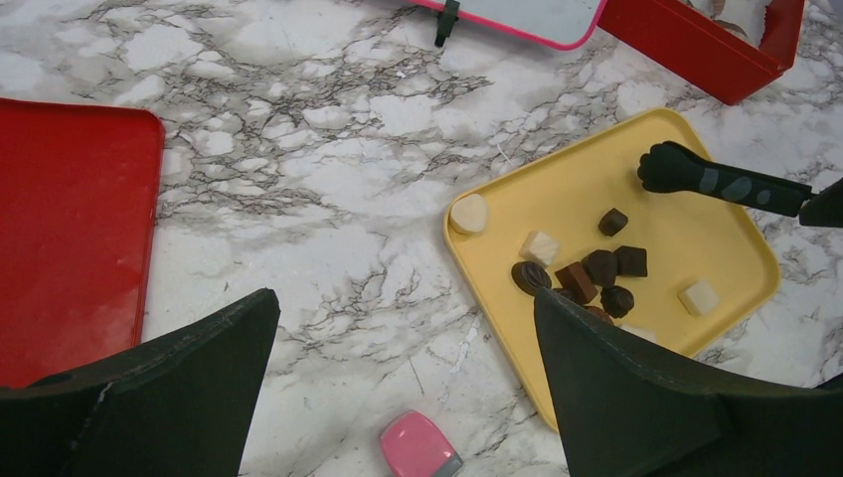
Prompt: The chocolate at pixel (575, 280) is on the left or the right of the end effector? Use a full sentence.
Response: Aligning the TCP with the chocolate at pixel (575, 280) requires a shift to the right.

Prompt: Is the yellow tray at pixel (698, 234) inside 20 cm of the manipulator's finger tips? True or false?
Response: False

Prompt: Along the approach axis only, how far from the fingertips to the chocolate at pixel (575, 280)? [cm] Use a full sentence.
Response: To be level with the chocolate at pixel (575, 280), the gripper must still advance 12.7 cm.

